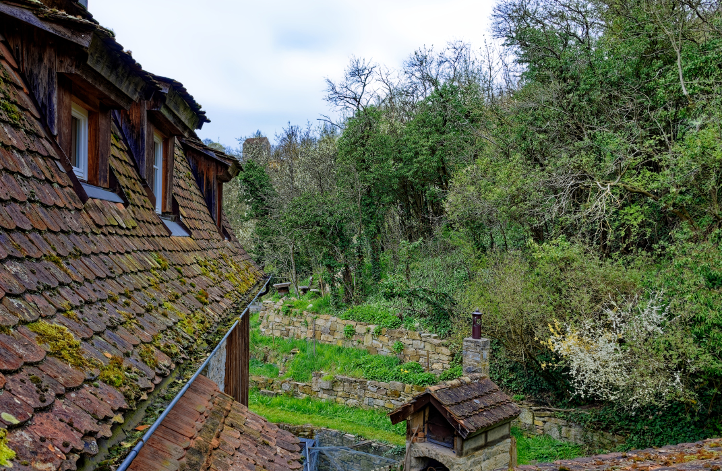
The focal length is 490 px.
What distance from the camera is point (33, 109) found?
8.91 feet

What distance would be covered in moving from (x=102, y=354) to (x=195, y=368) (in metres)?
0.99

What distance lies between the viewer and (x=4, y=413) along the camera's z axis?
141cm

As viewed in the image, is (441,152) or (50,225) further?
(441,152)

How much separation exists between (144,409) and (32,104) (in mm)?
1825

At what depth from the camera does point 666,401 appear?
36.0 feet

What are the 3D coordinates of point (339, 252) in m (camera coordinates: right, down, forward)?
(-0.94, 0.73, 21.34)

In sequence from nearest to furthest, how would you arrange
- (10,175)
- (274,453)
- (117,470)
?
1. (117,470)
2. (10,175)
3. (274,453)

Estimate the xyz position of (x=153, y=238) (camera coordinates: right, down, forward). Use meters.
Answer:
(-1.76, 0.02, 4.14)

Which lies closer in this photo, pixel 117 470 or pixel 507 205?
pixel 117 470

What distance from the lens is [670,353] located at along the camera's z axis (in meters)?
10.3

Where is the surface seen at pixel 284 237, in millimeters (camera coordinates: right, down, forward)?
(-3589, 95, 22861)

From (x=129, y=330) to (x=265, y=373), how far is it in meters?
16.2

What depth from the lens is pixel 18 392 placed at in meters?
1.52

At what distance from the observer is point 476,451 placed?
30.1 feet

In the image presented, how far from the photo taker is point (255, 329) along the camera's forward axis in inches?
819

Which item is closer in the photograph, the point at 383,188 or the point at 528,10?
the point at 528,10

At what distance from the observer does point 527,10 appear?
16.4m

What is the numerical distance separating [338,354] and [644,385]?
390 inches

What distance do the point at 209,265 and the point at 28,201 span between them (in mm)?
3544

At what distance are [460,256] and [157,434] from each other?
624 inches

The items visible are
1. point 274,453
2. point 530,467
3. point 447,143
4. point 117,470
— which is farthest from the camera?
point 447,143

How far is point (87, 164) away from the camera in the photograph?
137 inches
